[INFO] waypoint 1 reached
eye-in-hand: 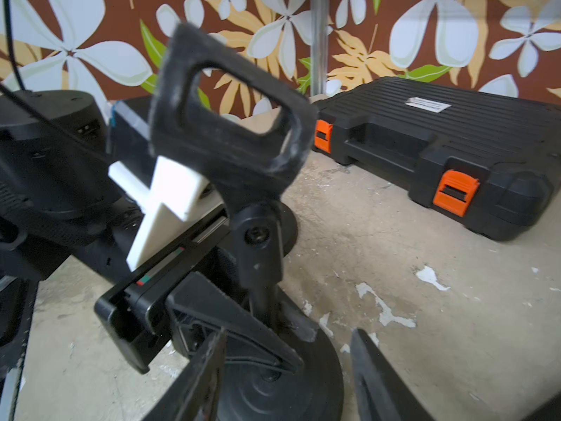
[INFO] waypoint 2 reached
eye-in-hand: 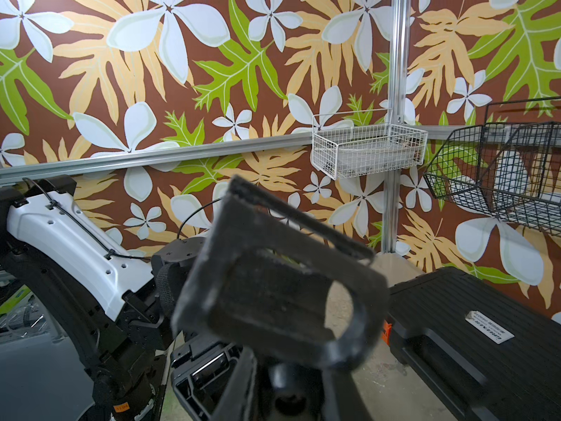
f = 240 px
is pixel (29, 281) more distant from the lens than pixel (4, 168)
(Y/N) N
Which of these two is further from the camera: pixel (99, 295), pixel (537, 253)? pixel (537, 253)
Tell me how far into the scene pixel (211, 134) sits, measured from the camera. 24.6 inches
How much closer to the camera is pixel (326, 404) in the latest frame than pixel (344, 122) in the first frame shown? 12.9 inches
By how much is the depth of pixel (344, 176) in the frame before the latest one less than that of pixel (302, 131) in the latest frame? 11.0 inches
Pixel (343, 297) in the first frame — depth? 9.7 inches
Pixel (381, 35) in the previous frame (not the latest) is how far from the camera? 22.1 inches
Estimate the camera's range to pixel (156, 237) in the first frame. 5.0 inches
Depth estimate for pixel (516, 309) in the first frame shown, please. 8.7 inches
